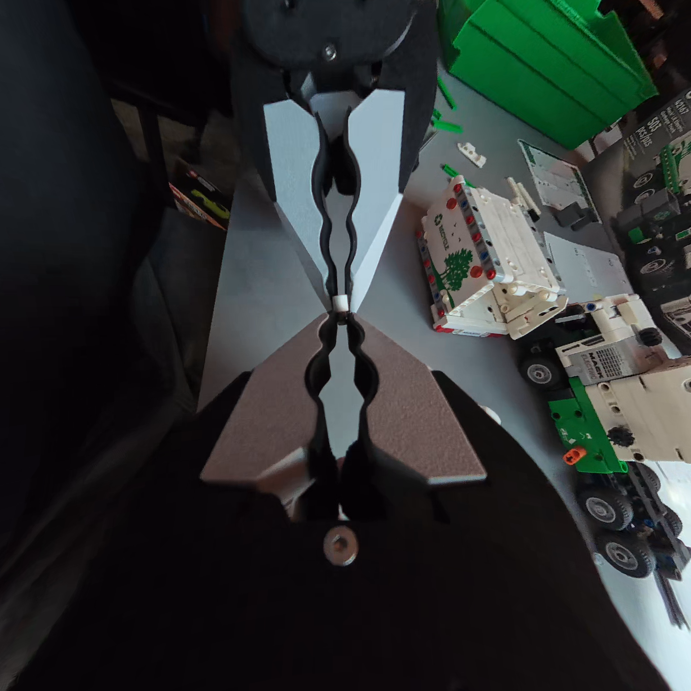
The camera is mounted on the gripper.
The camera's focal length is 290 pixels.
1. Depth estimate for pixel (18, 667), please. Give it in centimetres. Number only.
18
2. Can you tell how far pixel (623, 229) is from the camera, in centimetres? Number only.
42
3. Based on this photo, what's the distance between pixel (275, 434) and pixel (623, 229), in centimetres? Number only.
58
4. what is the distance from camera to pixel (398, 170) minus the distance to pixel (466, 627)
Give it in centimetres. Number only.
9
5. Please compare pixel (265, 298) and pixel (102, 466) and say which is nearer to the camera.
pixel (265, 298)
6. I want to know how far pixel (275, 434) is from the camera. Give it in centimetres. Number only.
7
7. need distance pixel (265, 298) to pixel (102, 466)
Give it in centimetres. Number only.
18
